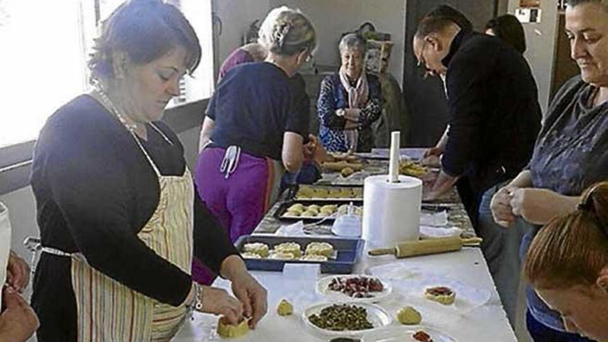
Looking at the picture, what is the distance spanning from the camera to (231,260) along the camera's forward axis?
1515mm

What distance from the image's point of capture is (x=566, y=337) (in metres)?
1.55

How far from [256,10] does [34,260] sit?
3.60 meters

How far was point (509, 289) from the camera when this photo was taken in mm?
2535

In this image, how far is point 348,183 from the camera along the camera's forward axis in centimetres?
260

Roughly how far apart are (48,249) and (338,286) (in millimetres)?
656

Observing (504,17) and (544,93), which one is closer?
(504,17)

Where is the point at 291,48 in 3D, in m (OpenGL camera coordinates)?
(-0.05, 0.47, -2.47)

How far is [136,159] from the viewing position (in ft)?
4.17

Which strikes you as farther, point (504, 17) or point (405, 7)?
point (405, 7)

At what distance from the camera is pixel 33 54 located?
241cm

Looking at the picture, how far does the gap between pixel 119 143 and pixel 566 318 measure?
33.4 inches

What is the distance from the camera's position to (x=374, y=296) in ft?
4.91

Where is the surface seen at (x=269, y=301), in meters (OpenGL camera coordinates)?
(-0.08, -0.30, -1.47)

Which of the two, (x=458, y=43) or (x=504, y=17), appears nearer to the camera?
(x=458, y=43)

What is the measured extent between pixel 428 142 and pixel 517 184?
3.48m

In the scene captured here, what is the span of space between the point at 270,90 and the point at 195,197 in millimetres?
960

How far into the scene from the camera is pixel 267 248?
176 cm

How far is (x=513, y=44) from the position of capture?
135 inches

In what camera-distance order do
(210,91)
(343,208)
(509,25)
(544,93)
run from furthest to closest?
(544,93), (210,91), (509,25), (343,208)

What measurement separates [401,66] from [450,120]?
8.78ft

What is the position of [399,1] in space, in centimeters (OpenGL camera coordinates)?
(73, 129, -496)

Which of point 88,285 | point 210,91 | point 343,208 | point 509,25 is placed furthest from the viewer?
point 210,91
